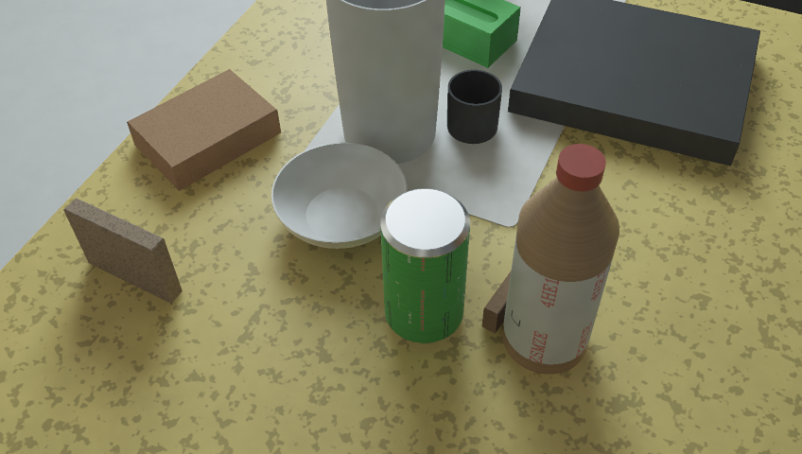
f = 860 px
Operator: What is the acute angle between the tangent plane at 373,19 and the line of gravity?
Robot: 0°
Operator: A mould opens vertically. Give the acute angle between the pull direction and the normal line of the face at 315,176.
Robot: 40°
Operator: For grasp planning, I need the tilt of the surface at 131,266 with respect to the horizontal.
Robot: 90°
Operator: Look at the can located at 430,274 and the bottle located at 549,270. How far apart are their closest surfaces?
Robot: 3cm
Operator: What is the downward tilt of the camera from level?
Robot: 50°
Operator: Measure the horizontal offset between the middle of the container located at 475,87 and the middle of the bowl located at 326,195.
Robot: 17cm
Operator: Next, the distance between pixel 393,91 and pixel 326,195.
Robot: 12cm
